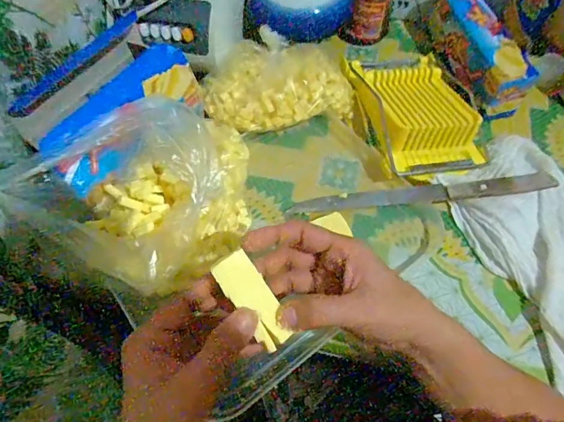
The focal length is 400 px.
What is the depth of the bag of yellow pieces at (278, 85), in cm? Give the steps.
Endpoints: (200, 88), (353, 89)
Physical size ≈ 18.7 cm
Size in the image = sqrt((353 - 200)^2 + (89 - 88)^2) = 153 px
Depth = focal length * physical size / size in the image = 400 * 18.7 / 153 = 48.9 cm
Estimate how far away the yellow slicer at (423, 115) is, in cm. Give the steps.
Endpoints: (344, 60), (485, 163)
Physical size ≈ 20.9 cm
Size in the image = sqrt((485 - 344)^2 + (163 - 60)^2) = 175 px
Depth = focal length * physical size / size in the image = 400 * 20.9 / 175 = 47.8 cm
